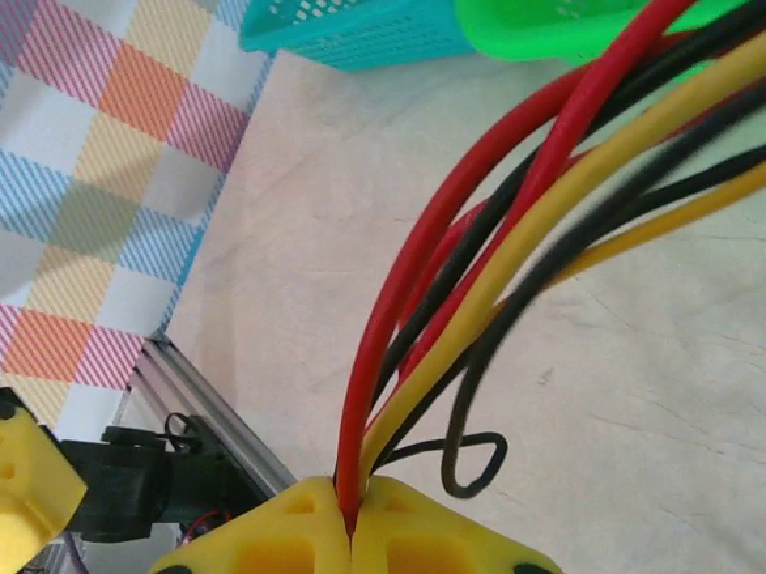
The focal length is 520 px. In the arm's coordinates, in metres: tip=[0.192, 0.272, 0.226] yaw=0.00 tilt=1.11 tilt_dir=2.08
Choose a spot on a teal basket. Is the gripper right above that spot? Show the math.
Teal basket: at (375, 33)
Going straight down, the gripper lands at: (682, 531)
Offset right in the image ≈ -0.093 m
Offset up in the image ≈ 0.345 m
Image right, in the arm's axes = (cos(yaw), sin(yaw)) = (cos(0.00), sin(0.00)) = (1.000, 0.000)
Image up, in the arm's axes = (-sin(yaw), cos(yaw)) = (0.000, 1.000)
Move = offset right × image right + offset up × image up = -0.093 × (1.000, 0.000) + 0.345 × (0.000, 1.000) = (-0.093, 0.345) m
Target = tip + move = (0.192, 0.272) + (-0.093, 0.345) = (0.099, 0.617) m
Length of the move = √((-0.093)² + 0.345²) = 0.357 m
Lined up (within 0.02 m)? 0.357 ≥ 0.02, so no
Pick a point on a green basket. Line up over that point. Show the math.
Green basket: at (506, 29)
Going straight down, the gripper lands at: (682, 531)
Offset right in the image ≈ 0.008 m (measured in the arm's xy plane; from this camera angle, the point appears left of the landing spot)
Offset up in the image ≈ 0.228 m
Image right, in the arm's axes = (cos(yaw), sin(yaw)) = (cos(0.00), sin(0.00)) = (1.000, 0.000)
Image up, in the arm's axes = (-sin(yaw), cos(yaw)) = (0.000, 1.000)
Move = offset right × image right + offset up × image up = 0.008 × (1.000, 0.000) + 0.228 × (0.000, 1.000) = (0.008, 0.228) m
Target = tip + move = (0.192, 0.272) + (0.008, 0.228) = (0.200, 0.500) m
Length of the move = √(0.008² + 0.228²) = 0.228 m
Lined up before the move (within 0.02 m)? 0.228 ≥ 0.02, so no
